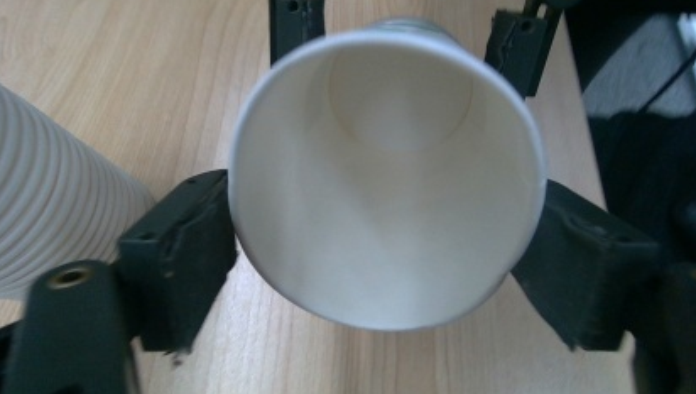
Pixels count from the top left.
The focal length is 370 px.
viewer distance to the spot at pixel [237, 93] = 8.8 inches
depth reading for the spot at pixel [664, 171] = 9.3 inches
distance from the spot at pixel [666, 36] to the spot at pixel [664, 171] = 44.3 inches
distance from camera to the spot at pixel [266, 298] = 7.0 inches
